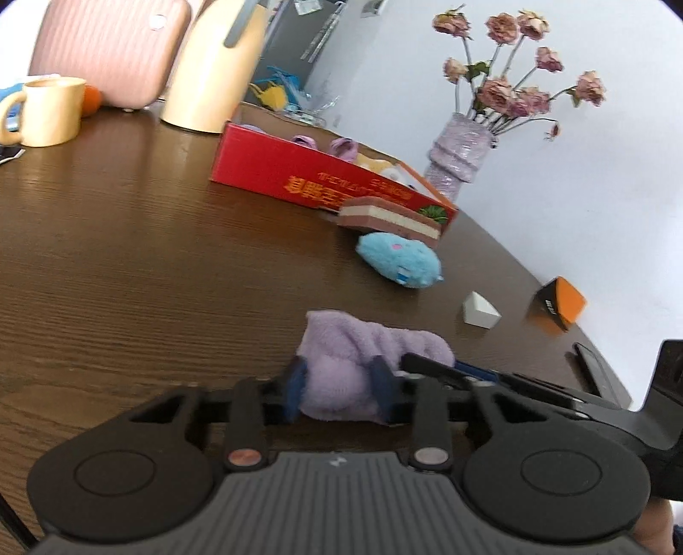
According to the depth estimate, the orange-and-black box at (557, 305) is 53.1 cm from the camera.
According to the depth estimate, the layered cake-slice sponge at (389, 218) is 32.3 cm from the camera.
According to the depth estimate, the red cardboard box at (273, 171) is 33.1 cm from the camera.
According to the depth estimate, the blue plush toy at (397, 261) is 29.4 cm from the camera.
